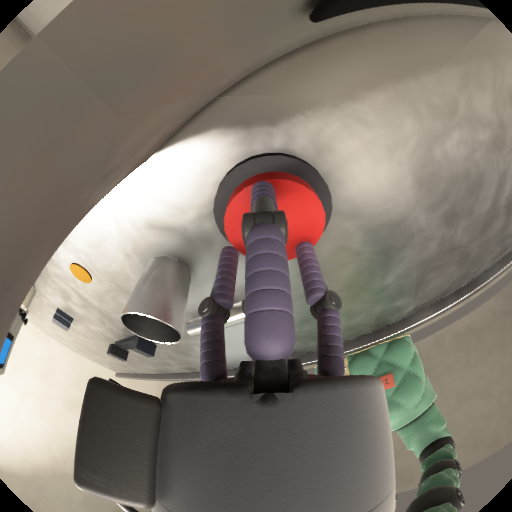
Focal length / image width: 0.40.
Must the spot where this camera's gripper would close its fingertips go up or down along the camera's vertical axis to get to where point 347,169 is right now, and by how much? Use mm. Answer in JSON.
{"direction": "up", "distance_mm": 54}

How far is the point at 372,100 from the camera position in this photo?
9.1 cm

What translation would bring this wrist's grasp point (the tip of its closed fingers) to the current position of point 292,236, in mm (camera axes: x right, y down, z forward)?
(19, -5, 11)

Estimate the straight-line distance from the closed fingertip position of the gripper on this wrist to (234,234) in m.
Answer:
0.025

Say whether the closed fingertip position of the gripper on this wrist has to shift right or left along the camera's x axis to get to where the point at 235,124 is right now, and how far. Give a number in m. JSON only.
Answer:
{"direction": "left", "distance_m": 0.020}

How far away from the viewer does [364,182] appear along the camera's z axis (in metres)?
0.135

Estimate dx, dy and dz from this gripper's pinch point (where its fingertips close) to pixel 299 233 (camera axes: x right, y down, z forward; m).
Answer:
(0.024, -0.007, 0.009)

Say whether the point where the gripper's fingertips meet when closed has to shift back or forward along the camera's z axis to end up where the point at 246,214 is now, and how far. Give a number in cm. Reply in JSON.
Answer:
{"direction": "back", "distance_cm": 5.9}

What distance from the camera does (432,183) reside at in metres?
0.127

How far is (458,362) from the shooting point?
224.5 cm

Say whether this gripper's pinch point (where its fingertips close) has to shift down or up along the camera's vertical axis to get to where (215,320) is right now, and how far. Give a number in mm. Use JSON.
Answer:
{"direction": "down", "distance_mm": 45}

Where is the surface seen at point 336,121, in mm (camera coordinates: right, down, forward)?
(52, -87, 106)

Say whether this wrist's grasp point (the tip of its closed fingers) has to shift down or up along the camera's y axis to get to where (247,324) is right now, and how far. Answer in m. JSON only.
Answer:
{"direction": "down", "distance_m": 0.026}

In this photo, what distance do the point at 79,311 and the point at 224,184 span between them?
41.8 centimetres

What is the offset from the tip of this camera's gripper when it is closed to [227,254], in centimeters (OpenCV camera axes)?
(-2.7, 0.7, 0.9)

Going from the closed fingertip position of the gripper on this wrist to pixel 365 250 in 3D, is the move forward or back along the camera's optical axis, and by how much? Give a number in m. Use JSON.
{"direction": "forward", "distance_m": 0.052}

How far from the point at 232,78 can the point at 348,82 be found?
0.244 feet

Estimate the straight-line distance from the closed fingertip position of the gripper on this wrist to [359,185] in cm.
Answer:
8.7

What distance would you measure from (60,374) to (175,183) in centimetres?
284.8

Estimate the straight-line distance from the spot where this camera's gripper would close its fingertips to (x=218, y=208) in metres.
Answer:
0.045
